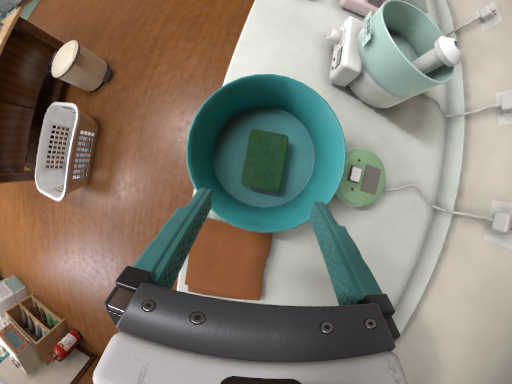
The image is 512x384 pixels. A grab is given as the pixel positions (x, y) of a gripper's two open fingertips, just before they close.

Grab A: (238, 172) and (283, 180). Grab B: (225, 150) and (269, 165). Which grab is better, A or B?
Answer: A

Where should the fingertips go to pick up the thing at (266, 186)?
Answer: [[237, 159], [288, 170]]

